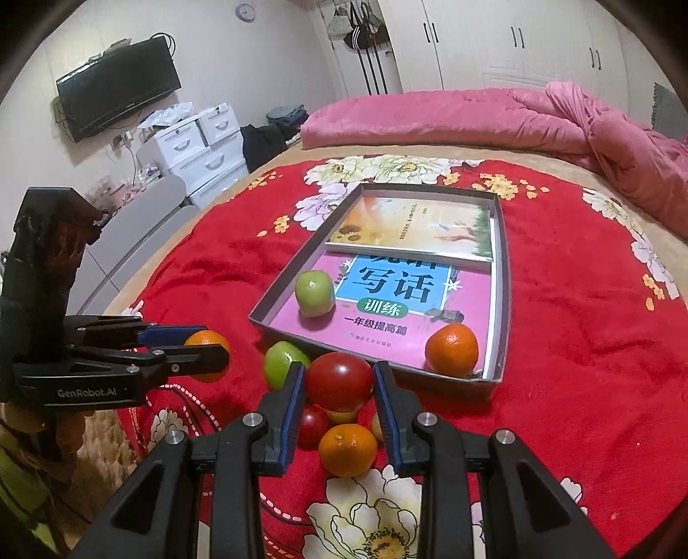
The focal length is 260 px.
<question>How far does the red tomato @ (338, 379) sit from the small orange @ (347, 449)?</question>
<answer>8.5 centimetres</answer>
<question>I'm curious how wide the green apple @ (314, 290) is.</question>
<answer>3.6 centimetres</answer>
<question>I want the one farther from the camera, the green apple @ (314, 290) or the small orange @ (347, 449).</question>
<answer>the green apple</answer>
